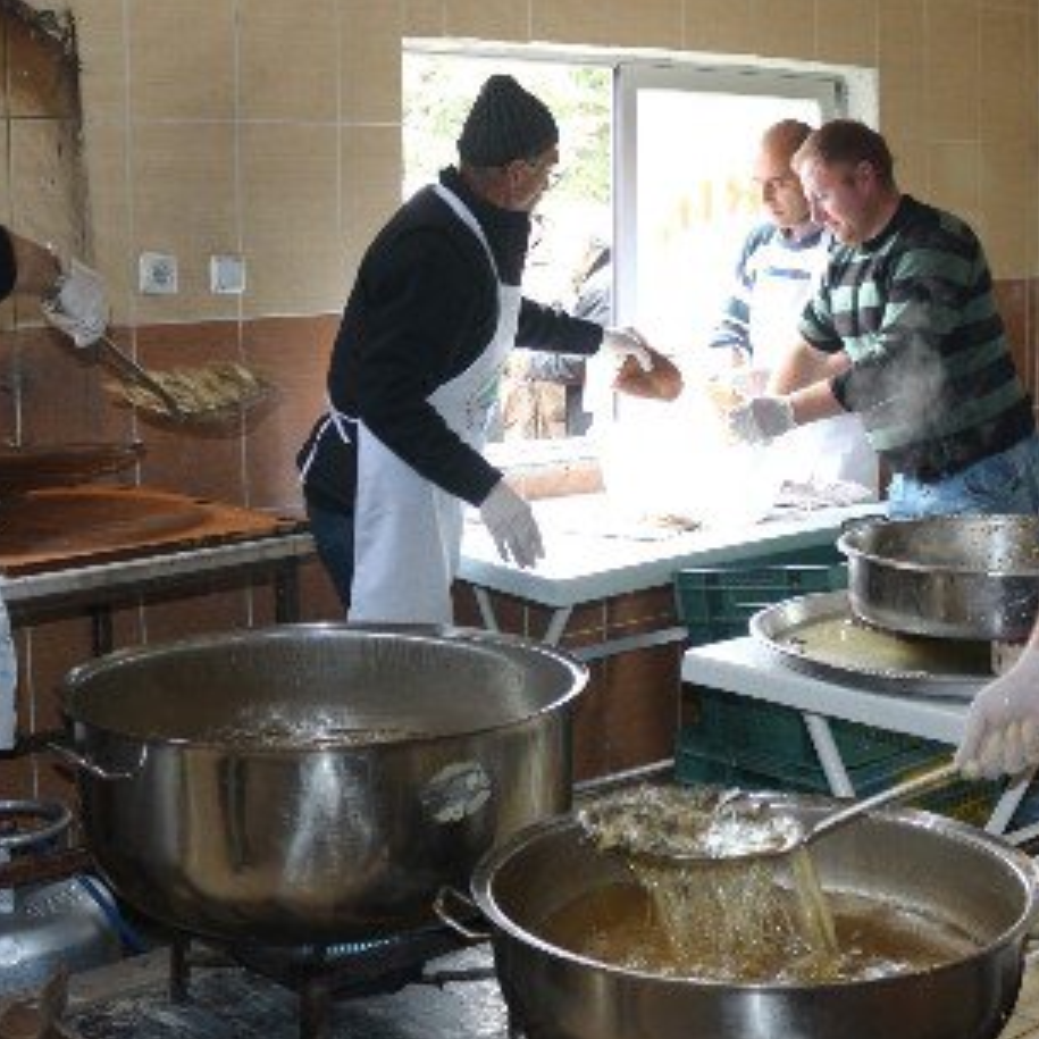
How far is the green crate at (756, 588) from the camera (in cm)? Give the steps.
Endpoints: (674, 610), (846, 578)
Physical size ≈ 38.2 cm
Apparent size = √((846 − 674)² + (610 − 578)²) = 175 px
Focal length ≈ 1820 px
Distance = focal length × physical size ÷ apparent size = 1820 × 38.2 ÷ 175 = 397.3 cm
